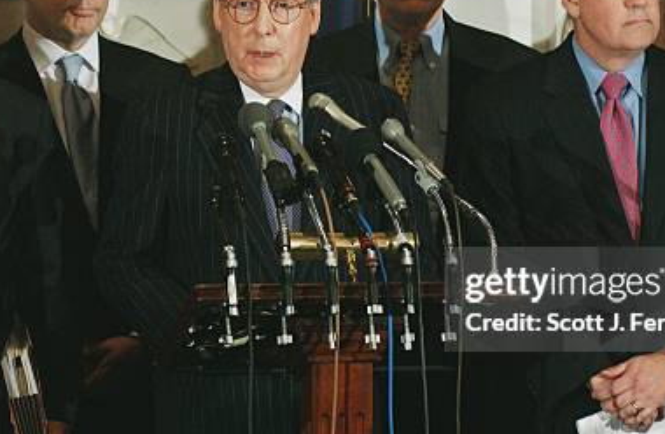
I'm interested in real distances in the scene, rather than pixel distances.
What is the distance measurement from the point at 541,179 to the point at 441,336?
1.48 meters

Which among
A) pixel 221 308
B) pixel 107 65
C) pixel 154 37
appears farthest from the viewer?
pixel 154 37

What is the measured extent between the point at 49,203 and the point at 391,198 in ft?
7.83

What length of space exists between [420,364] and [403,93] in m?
2.85

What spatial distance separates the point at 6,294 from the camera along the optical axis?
8.42m

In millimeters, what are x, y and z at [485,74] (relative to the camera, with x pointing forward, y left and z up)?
(10011, -402, 375)

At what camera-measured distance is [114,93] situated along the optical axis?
9867 millimetres

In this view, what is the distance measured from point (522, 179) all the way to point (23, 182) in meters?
1.12

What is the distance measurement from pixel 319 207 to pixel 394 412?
42 centimetres

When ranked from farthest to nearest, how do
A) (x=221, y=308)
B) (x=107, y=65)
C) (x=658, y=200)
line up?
(x=107, y=65) > (x=658, y=200) > (x=221, y=308)

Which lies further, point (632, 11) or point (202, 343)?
point (632, 11)

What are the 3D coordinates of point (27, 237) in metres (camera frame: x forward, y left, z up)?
(8.57, 0.69, -0.05)

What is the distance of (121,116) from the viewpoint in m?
9.78

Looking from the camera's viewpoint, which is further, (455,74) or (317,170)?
(455,74)

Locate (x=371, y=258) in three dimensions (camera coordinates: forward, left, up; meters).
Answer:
(6.51, -0.07, -0.07)

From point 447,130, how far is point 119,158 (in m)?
1.72

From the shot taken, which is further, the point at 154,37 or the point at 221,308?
the point at 154,37

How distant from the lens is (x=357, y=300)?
6.66 meters

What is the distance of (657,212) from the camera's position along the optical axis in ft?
27.1

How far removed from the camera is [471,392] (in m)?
8.24

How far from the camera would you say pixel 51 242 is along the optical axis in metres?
8.61

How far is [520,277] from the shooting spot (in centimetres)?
809

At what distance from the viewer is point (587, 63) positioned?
8612 mm
